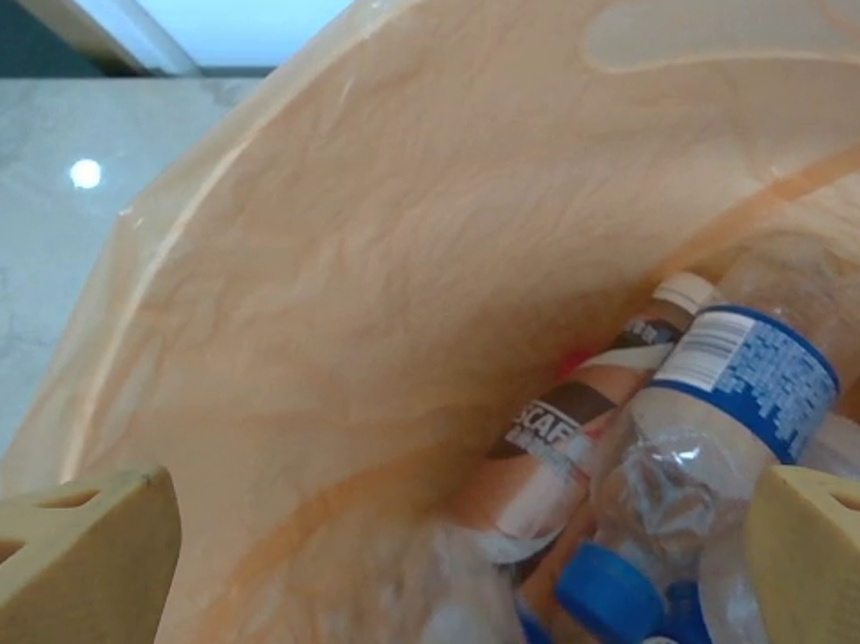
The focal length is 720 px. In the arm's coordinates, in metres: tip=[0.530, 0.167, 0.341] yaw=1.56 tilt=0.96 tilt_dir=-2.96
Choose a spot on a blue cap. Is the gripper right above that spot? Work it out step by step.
Blue cap: at (609, 592)
Where the gripper would land: (590, 560)
Error right in the image ≈ 0.005 m
Error up in the image ≈ -0.009 m
Image right, in the arm's axes = (cos(yaw), sin(yaw)) = (cos(1.56), sin(1.56)) = (0.011, 1.000)
Image up, in the arm's axes = (-sin(yaw), cos(yaw)) = (-1.000, 0.011)
Move = error right × image right + error up × image up = 0.005 × (0.011, 1.000) + (-0.009) × (-1.000, 0.011) = (0.009, 0.005) m
Goal = tip + move = (0.530, 0.167) + (0.009, 0.005) = (0.539, 0.172) m
Distance to move = √(0.009² + 0.005²) = 0.010 m
Lined up (within 0.02 m)? 0.010 < 0.02, so yes
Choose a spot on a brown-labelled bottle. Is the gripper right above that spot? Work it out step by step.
Brown-labelled bottle: at (580, 429)
Where the gripper would land: (590, 560)
Error right in the image ≈ -0.004 m
Error up in the image ≈ 0.048 m
Image right, in the arm's axes = (cos(yaw), sin(yaw)) = (cos(1.56), sin(1.56)) = (0.011, 1.000)
Image up, in the arm's axes = (-sin(yaw), cos(yaw)) = (-1.000, 0.011)
Move = error right × image right + error up × image up = -0.004 × (0.011, 1.000) + 0.048 × (-1.000, 0.011) = (-0.048, -0.003) m
Goal = tip + move = (0.530, 0.167) + (-0.048, -0.003) = (0.482, 0.164) m
Distance to move = √((-0.048)² + (-0.003)²) = 0.048 m
Lined up (within 0.02 m)? 0.048 ≥ 0.02, so no
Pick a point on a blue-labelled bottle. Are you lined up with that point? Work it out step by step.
Blue-labelled bottle: at (734, 395)
Where the gripper would land: (590, 560)
Error right in the image ≈ 0.050 m
Error up in the image ≈ 0.049 m
Image right, in the arm's axes = (cos(yaw), sin(yaw)) = (cos(1.56), sin(1.56)) = (0.011, 1.000)
Image up, in the arm's axes = (-sin(yaw), cos(yaw)) = (-1.000, 0.011)
Move = error right × image right + error up × image up = 0.050 × (0.011, 1.000) + 0.049 × (-1.000, 0.011) = (-0.048, 0.051) m
Goal = tip + move = (0.530, 0.167) + (-0.048, 0.051) = (0.482, 0.218) m
Distance to move = √((-0.048)² + 0.051²) = 0.070 m
Lined up (within 0.02 m)? 0.070 ≥ 0.02, so no
